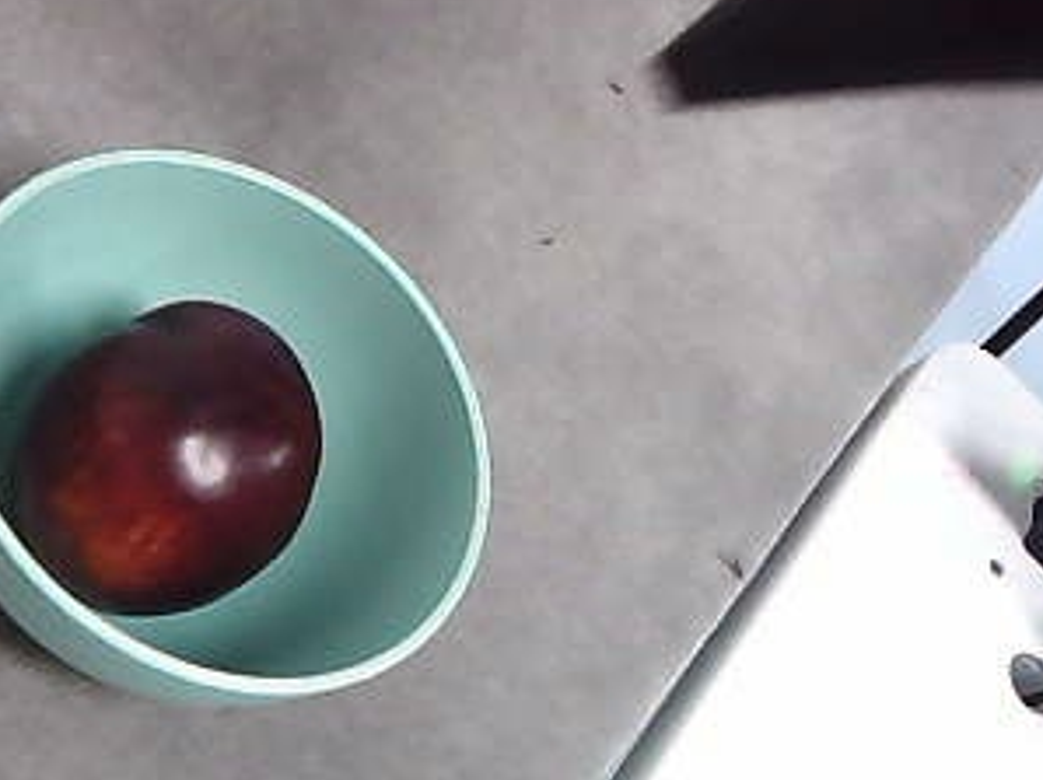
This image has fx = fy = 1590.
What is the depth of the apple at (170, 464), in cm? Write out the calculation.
Actual size: about 5.6 cm
Edges: (97, 348), (244, 582)
Apparent size = sqrt((244 - 97)^2 + (582 - 348)^2) = 276 px
Depth = focal length * actual size / apparent size = 1590 * 5.6 / 276 = 32.3 cm
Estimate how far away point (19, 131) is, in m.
0.387
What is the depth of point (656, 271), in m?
0.472
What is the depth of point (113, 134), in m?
0.399
